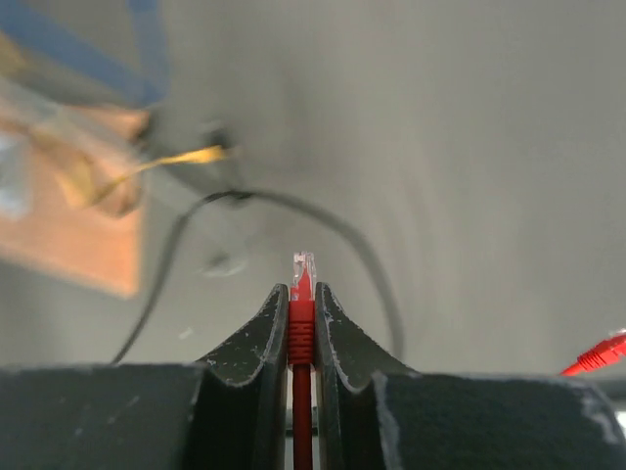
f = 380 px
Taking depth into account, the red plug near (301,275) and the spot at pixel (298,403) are 4.2 centimetres apart.
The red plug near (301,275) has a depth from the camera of 13.1 centimetres.
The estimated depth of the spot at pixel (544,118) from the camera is 33.3 centimetres.
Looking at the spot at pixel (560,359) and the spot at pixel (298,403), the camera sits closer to the spot at pixel (298,403).
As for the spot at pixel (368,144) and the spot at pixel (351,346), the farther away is the spot at pixel (368,144).
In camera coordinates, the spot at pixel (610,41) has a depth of 30.9 centimetres.
